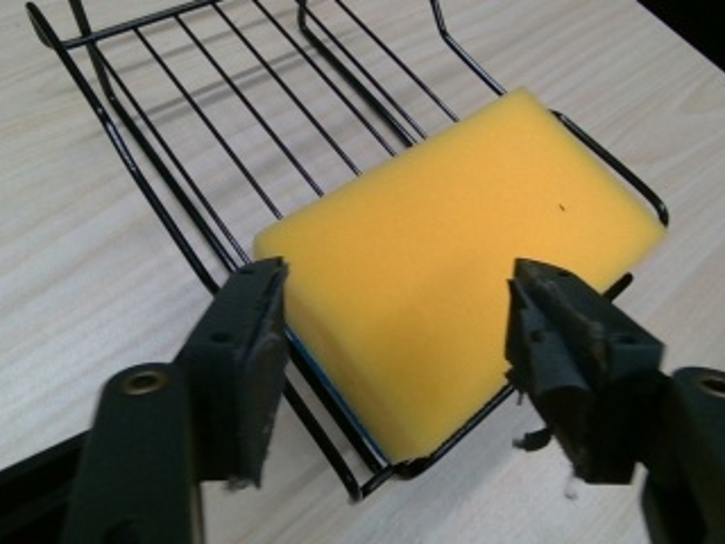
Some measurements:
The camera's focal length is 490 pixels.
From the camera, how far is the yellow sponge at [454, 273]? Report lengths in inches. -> About 5.6 inches.
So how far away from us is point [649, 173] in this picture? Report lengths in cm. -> About 26.1 centimetres.
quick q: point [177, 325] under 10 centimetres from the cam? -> No.
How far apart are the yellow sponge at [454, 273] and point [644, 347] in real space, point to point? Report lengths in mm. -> About 76 millimetres.
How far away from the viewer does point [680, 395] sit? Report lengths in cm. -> About 6.5 centimetres.
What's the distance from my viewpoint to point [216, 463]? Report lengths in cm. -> About 7.3 centimetres.
